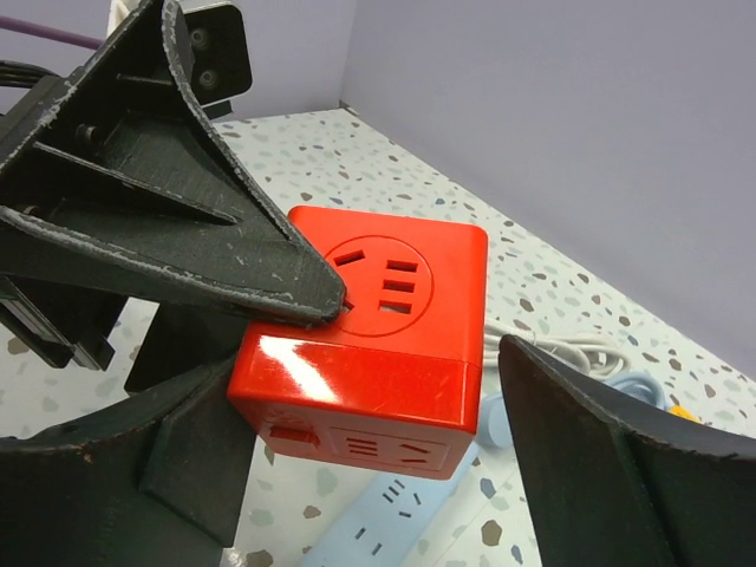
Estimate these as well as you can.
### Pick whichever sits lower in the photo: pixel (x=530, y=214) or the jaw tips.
the jaw tips

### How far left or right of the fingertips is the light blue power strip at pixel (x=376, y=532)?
left 0.5 cm

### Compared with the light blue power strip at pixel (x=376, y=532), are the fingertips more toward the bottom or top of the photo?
top

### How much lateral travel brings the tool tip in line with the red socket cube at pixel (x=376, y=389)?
left 0.1 cm

